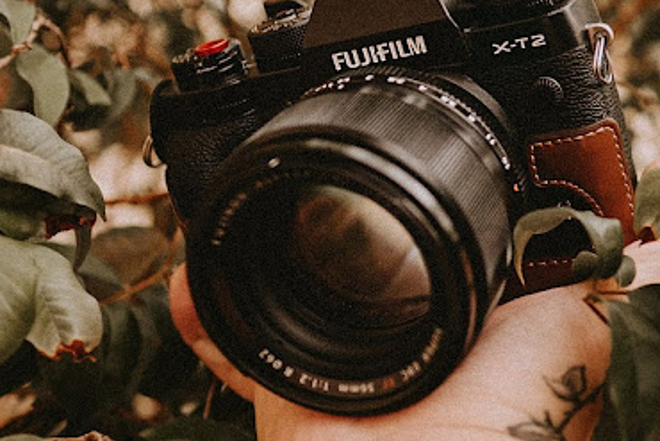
the camera lens at (359, 240) depth (from camera) ... 323 mm.
the lens front element depth ... 326 mm.
the lens front element at (357, 261) distance from the brown leather half case at (584, 183) ... 70 mm.
depth at the surface at (564, 315) ... 304 mm.
lens-to-brown leather half case distance ... 336 mm.
depth of the surface at (566, 341) ... 297 mm.
camera depth of the surface at (448, 245) ... 280 mm.
the surface at (238, 309) depth estimate ... 306 mm.
